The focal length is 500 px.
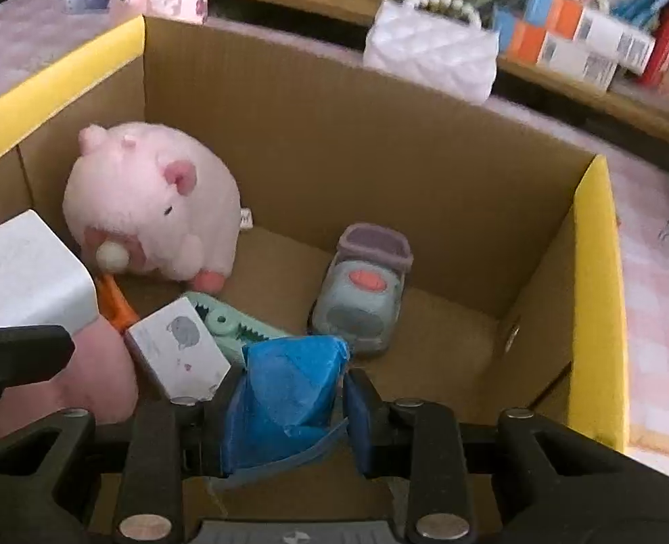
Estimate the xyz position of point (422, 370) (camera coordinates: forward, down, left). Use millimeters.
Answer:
(252, 50, -45)

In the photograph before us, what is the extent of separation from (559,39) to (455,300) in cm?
35.7

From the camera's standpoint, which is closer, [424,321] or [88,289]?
[88,289]

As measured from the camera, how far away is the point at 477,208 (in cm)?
23.7

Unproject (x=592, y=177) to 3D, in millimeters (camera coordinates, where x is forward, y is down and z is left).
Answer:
(195, -39, -112)

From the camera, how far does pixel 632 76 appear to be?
47.7 centimetres

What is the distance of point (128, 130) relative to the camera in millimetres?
192

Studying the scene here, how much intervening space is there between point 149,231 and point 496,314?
0.191 metres

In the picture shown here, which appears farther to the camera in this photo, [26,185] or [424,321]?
[424,321]

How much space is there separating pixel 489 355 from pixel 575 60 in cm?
38.1

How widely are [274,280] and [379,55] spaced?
0.872ft

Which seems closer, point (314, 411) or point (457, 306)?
point (314, 411)

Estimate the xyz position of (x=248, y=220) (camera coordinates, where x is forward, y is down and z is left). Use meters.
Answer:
(0.289, -0.030, 0.049)

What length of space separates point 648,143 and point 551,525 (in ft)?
1.879

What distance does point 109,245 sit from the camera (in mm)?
188

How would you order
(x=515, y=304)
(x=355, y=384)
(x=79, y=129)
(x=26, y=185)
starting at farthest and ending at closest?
(x=515, y=304), (x=79, y=129), (x=26, y=185), (x=355, y=384)

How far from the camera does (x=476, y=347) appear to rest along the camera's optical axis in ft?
0.875

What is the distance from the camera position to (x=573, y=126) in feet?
1.670

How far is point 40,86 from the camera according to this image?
178 mm

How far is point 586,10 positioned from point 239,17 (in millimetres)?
397

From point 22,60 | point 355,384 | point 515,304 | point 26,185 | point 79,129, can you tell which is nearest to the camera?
point 355,384

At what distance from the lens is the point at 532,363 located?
0.639 feet

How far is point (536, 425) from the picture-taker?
0.278ft
